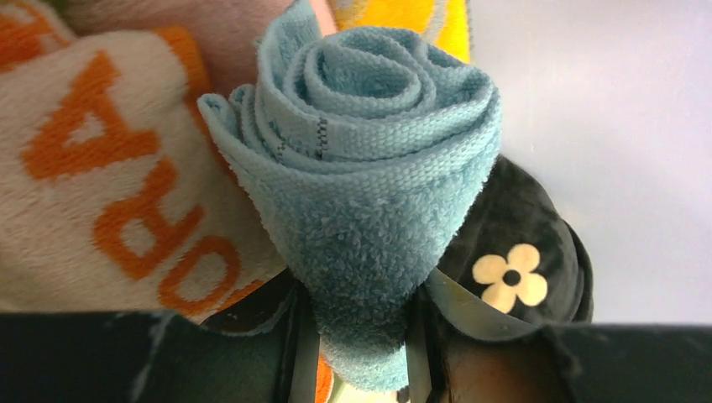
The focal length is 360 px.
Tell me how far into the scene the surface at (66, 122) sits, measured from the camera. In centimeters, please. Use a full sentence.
Relative to the camera, the surface at (66, 122) sits at a depth of 8.1cm.
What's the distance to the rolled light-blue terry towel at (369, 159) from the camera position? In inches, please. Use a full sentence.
Relative to the camera, the rolled light-blue terry towel at (369, 159) sits at a depth of 3.0in.
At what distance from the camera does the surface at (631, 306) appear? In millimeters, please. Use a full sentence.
Relative to the camera, the surface at (631, 306) sits at a depth of 750mm.
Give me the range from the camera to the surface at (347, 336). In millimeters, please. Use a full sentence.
The distance between the lens and the surface at (347, 336) is 112mm.
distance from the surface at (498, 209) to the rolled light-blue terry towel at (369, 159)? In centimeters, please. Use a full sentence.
A straight line from the surface at (498, 209) to the rolled light-blue terry towel at (369, 159) would be 50.8cm long.
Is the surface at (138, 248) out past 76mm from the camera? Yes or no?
yes
